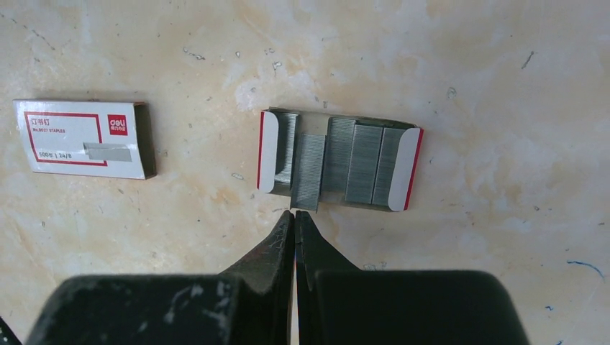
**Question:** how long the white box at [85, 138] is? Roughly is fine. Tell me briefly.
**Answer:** The true length of the white box at [85, 138], not its pixel size, is 7 cm.

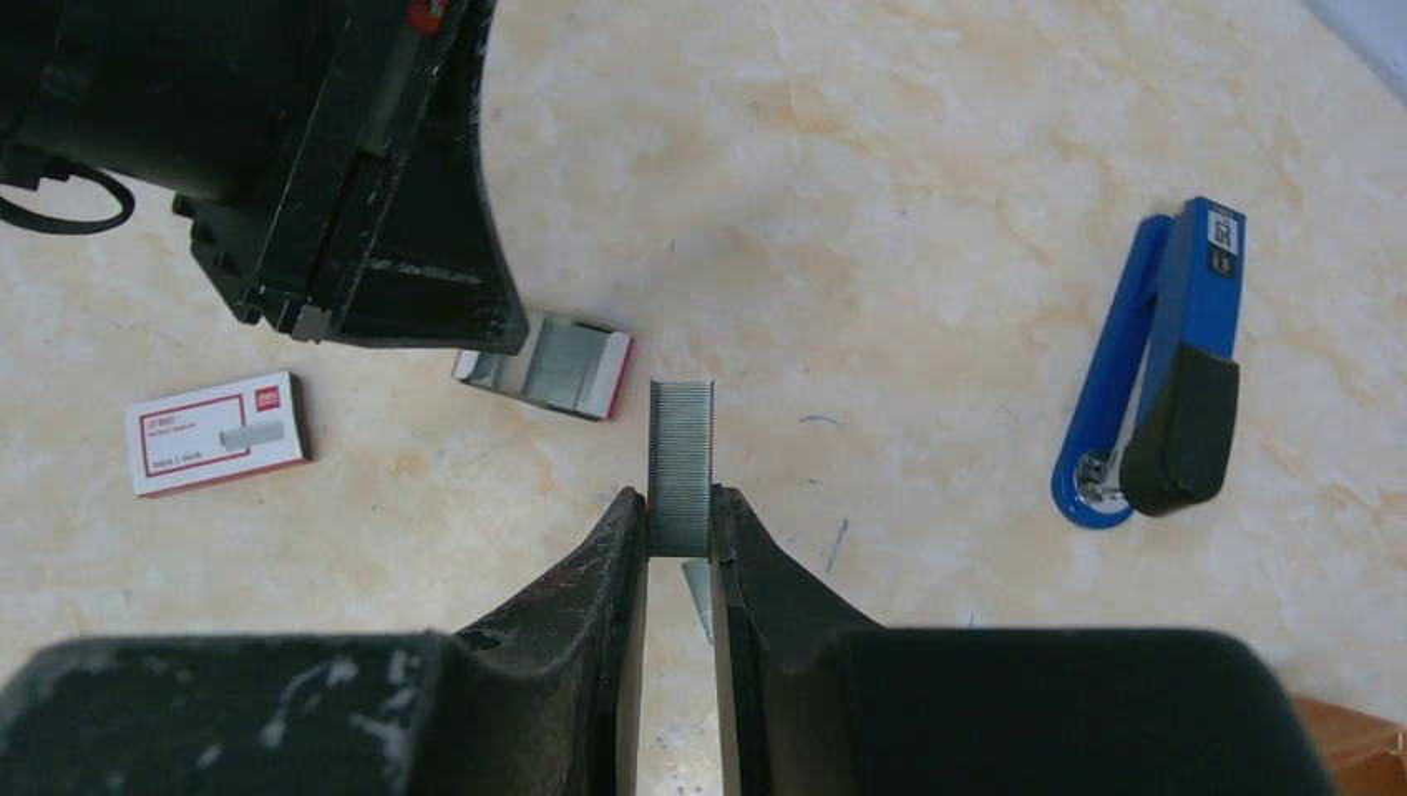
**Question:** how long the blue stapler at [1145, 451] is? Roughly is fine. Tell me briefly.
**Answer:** The true length of the blue stapler at [1145, 451], not its pixel size, is 14 cm.

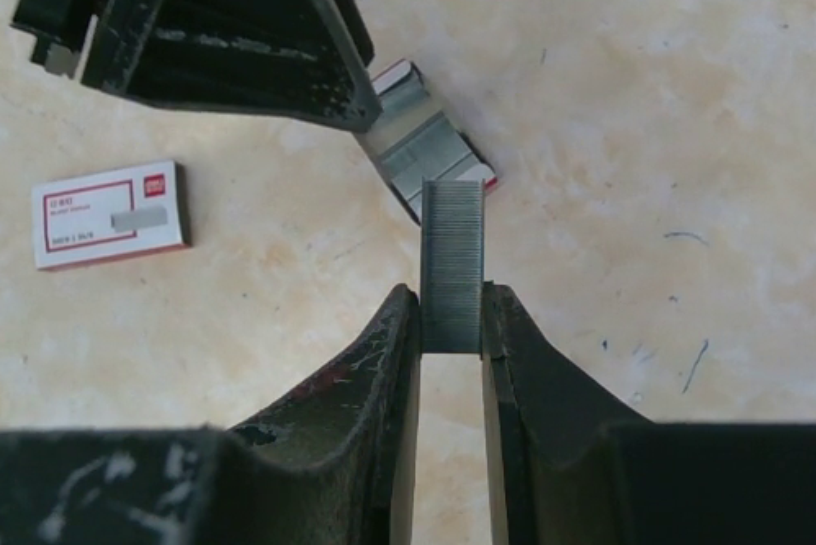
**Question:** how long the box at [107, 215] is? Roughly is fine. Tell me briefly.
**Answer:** The true length of the box at [107, 215], not its pixel size, is 7 cm.

